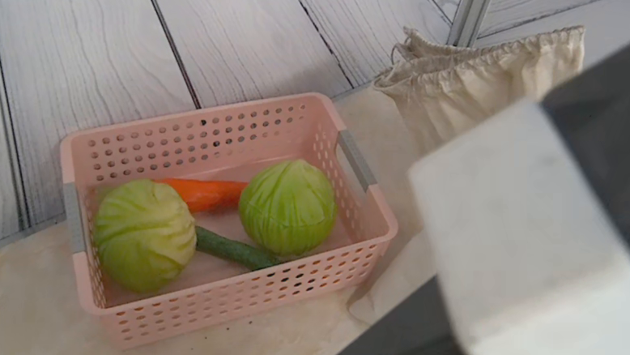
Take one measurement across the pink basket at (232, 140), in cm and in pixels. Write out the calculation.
Real size ≈ 21.0 cm
Edge pixels: (209, 108), (247, 314)
Size in pixels = √((247 − 209)² + (314 − 108)²) = 209 px
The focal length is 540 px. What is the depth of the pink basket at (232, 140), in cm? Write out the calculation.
Distance from the camera = focal length × real size ÷ size in pixels = 540 × 21.0 ÷ 209 = 54.3 cm
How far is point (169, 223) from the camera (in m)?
0.483
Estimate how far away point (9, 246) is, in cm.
54.6
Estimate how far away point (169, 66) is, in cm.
56.7
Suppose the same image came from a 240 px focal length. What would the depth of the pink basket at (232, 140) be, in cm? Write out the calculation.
Distance from the camera = focal length × real size ÷ size in pixels = 240 × 21.0 ÷ 209 = 24.1 cm
